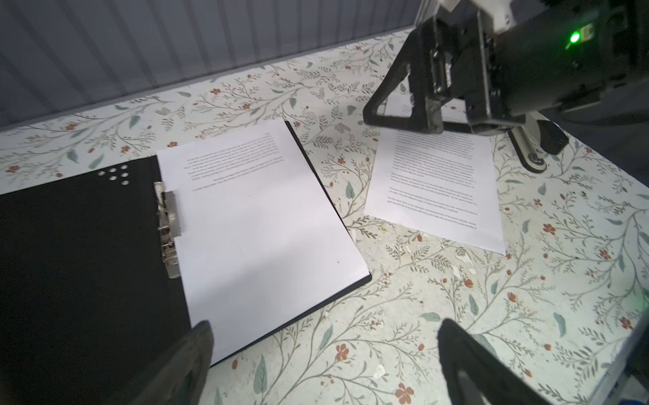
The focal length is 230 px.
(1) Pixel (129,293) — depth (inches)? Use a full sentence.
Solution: The estimated depth of pixel (129,293) from the camera is 10.3 in.
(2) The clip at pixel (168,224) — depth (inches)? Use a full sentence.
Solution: The estimated depth of the clip at pixel (168,224) from the camera is 11.8 in.
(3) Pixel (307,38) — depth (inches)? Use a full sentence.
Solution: The estimated depth of pixel (307,38) from the camera is 22.6 in.
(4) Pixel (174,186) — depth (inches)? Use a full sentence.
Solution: The estimated depth of pixel (174,186) from the camera is 13.2 in.
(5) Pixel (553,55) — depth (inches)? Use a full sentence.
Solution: The estimated depth of pixel (553,55) from the camera is 5.3 in.
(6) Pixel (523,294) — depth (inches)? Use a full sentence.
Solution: The estimated depth of pixel (523,294) from the camera is 11.9 in.
